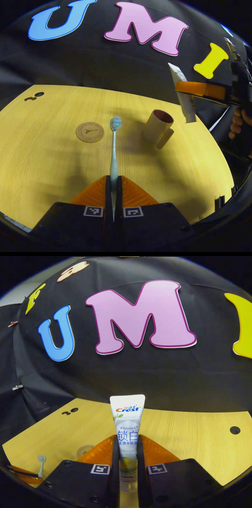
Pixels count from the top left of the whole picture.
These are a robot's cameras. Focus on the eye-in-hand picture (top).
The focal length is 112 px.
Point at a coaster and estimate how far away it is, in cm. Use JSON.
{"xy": [89, 132], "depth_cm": 34.3}
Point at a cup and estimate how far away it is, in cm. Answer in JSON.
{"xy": [157, 126], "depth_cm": 31.4}
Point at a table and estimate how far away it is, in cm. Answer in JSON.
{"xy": [31, 158], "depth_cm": 22.4}
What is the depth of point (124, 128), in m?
0.388
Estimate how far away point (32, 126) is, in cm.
30.3
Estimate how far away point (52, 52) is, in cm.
35.0
